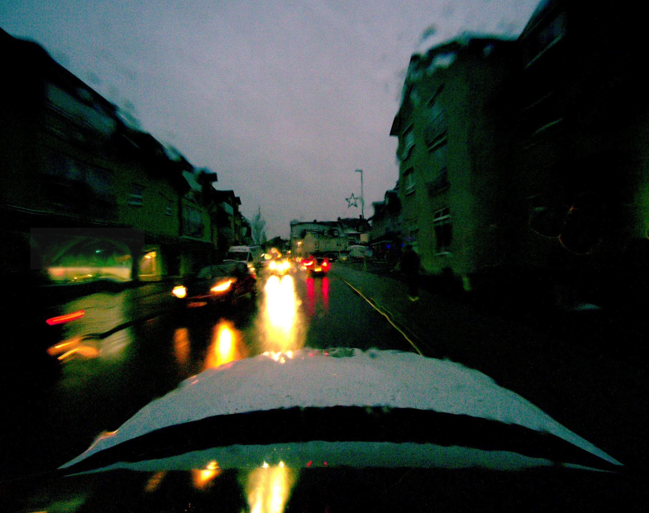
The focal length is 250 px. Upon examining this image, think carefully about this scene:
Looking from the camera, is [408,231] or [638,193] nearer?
[638,193]

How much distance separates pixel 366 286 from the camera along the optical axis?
11.7 m

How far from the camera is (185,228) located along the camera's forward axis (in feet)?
61.5

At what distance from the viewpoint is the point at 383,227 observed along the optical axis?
115ft

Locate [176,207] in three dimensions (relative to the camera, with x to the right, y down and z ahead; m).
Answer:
(-10.47, -3.42, 18.22)

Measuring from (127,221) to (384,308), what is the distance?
14.0 meters

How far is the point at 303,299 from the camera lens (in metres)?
9.02

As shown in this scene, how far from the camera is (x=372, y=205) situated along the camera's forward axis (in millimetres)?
39243

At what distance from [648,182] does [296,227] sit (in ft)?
242

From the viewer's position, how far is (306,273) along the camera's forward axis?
19382 millimetres

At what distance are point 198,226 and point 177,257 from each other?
3183 millimetres

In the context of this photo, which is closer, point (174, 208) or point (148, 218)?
point (148, 218)

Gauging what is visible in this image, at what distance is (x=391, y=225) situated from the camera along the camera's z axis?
3194cm

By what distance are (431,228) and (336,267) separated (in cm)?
783

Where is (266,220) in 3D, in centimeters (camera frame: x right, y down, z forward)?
(-723, -448, 3195)

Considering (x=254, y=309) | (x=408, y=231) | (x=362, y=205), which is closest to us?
(x=254, y=309)

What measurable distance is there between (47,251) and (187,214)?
35.2ft

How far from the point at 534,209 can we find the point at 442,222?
3821mm

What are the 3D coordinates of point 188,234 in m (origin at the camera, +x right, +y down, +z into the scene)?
(-10.37, -1.63, 19.64)

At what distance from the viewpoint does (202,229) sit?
21.9 m

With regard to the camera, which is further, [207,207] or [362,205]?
[207,207]

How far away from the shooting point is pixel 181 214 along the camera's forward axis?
18.6 m

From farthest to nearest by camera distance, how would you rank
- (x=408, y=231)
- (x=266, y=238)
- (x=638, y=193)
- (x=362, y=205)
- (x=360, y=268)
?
1. (x=266, y=238)
2. (x=360, y=268)
3. (x=362, y=205)
4. (x=408, y=231)
5. (x=638, y=193)
